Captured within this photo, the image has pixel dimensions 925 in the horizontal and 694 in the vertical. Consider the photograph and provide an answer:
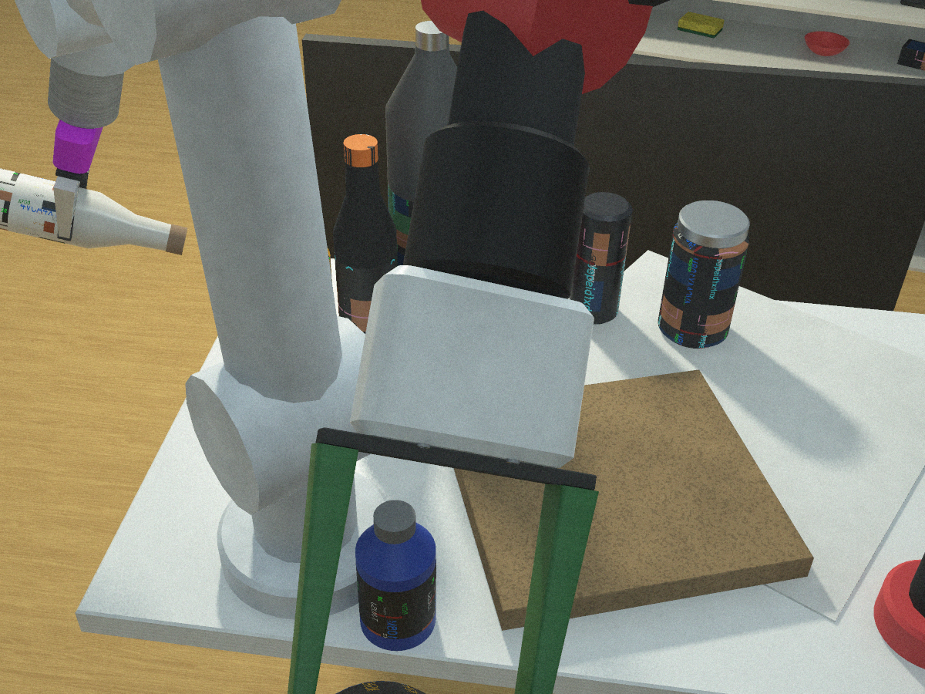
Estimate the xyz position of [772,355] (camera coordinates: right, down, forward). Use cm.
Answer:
(31.7, 0.9, 107.2)

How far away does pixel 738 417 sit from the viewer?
99.9 centimetres

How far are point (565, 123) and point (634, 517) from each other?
52.8 centimetres

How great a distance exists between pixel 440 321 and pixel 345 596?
1.581 feet

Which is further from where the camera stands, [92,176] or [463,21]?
[92,176]

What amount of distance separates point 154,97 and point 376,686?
9.018 feet

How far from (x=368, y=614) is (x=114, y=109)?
1.725ft

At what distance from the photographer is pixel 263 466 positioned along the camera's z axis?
70.3cm

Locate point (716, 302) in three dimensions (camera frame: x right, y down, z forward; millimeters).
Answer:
(251, -44, 1036)

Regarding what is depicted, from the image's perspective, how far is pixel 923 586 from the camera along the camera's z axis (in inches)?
30.55

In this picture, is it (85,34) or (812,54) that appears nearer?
(85,34)

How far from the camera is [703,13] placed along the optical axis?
2.362m

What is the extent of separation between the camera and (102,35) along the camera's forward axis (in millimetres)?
869

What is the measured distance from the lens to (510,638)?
0.805 m

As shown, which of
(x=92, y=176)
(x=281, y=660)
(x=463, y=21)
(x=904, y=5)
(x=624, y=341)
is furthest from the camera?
(x=92, y=176)

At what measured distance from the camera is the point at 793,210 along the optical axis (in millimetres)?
1382

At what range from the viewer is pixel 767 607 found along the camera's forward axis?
831 mm
